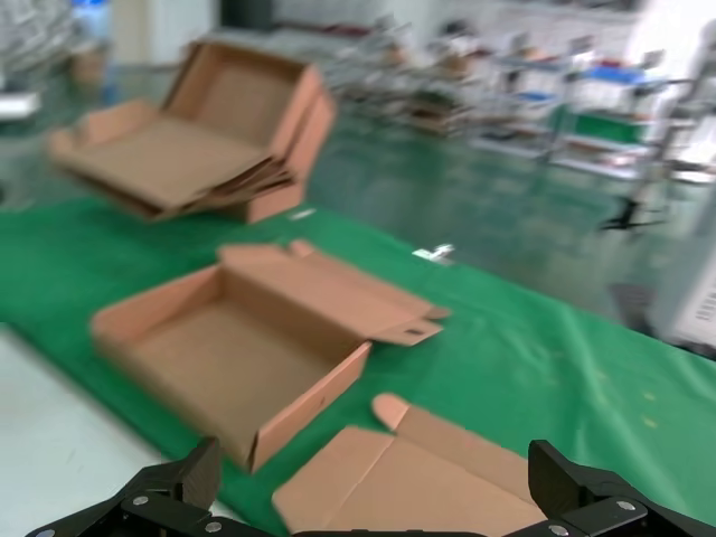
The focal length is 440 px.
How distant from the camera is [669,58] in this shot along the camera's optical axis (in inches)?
182.46

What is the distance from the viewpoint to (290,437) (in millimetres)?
418

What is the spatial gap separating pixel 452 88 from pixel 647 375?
5236 mm

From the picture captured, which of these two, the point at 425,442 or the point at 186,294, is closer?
the point at 425,442

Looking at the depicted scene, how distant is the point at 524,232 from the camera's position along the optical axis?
10.113ft

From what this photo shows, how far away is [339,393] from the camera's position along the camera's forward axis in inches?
18.91

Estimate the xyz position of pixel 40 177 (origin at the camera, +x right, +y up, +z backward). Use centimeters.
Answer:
(-196.1, 57.2, -266.0)

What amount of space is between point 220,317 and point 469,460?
0.348 meters

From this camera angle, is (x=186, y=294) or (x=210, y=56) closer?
(x=186, y=294)

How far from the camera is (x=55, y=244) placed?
67.4 centimetres

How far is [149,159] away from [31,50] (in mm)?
4852

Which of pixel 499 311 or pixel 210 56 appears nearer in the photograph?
pixel 499 311

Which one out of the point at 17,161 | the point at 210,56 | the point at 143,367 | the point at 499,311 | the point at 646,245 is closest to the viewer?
the point at 143,367

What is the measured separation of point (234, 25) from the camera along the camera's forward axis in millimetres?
6036

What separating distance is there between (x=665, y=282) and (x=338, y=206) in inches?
81.06

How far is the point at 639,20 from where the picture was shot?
4.679 meters

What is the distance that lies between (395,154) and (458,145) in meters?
1.110

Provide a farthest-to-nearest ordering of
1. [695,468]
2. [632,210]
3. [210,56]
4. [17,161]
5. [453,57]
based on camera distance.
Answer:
[453,57], [17,161], [632,210], [210,56], [695,468]

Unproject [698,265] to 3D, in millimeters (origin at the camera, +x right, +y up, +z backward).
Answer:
(997, 14, -1275)

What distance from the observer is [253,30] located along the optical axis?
19.697ft

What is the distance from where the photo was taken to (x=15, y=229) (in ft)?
2.272

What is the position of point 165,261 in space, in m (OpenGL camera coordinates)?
(-0.304, 0.014, -0.680)

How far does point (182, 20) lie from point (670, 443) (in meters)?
7.334
